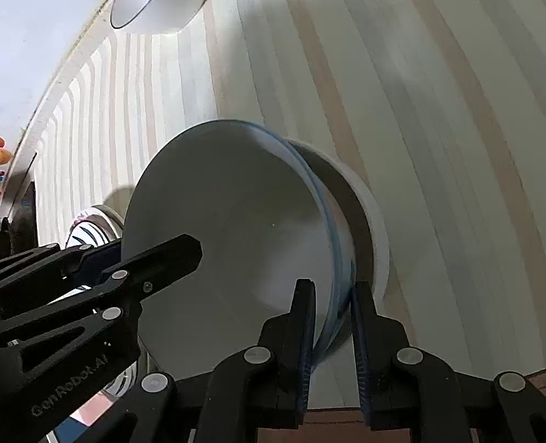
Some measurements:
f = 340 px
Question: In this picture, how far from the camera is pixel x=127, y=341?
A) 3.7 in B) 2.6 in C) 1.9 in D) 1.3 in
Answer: A

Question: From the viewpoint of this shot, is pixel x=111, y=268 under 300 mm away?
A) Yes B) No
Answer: A

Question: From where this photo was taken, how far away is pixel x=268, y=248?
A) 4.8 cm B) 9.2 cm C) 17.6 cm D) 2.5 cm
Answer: C

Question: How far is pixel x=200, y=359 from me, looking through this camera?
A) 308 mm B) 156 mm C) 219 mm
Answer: B

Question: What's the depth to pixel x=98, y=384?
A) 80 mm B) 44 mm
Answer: A

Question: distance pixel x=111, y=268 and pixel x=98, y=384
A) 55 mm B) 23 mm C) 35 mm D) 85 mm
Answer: A

